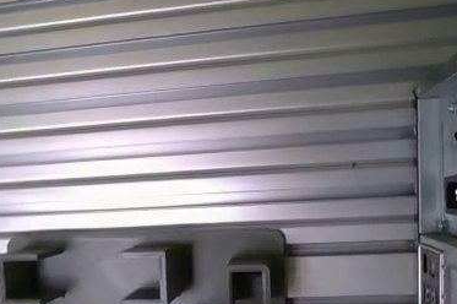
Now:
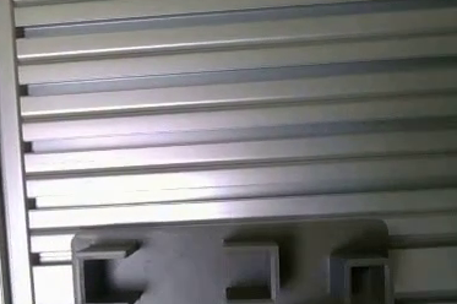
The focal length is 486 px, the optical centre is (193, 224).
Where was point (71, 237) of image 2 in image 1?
[8, 241]
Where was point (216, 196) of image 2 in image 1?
[132, 206]
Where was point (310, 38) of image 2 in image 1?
[214, 62]
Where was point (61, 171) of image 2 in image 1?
[3, 182]
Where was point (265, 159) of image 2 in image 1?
[175, 172]
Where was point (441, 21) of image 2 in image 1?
[335, 42]
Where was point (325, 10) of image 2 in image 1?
[227, 36]
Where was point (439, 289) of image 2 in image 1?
[337, 296]
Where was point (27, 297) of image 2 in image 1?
out of view
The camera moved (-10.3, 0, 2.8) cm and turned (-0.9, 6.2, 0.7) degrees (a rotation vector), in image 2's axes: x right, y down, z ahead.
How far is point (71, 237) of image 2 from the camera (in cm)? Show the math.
Match in image 1: (8, 241)
Lens distortion: small
Corrected for the turn = (8, 241) rotated by (0.9, -6.2, -0.7) degrees = (-55, 237)
Parallax in x = -55 - 71 = -126 px
Pixels from centre = -55 - 193 = -248 px
Depth = (focal length · move right - pixels from centre · move ahead) / parallax = (486 · (-10.3) - (-248) · 2.8) / (-126) = (-5005.8 - (-694.4)) / (-126) = -4311.4 / (-126) = 34.2 cm
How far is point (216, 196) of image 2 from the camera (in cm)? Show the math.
Match in image 1: (132, 206)
Lens distortion: small
Corrected for the turn = (132, 206) rotated by (0.9, -6.2, -0.7) degrees = (77, 199)
Parallax in x = 77 - 216 = -139 px
Pixels from centre = 77 - 193 = -116 px
Depth = (focal length · move right - pixels from centre · move ahead) / parallax = (486 · (-10.3) - (-116) · 2.8) / (-139) = (-5005.8 - (-324.8)) / (-139) = -4681 / (-139) = 33.7 cm
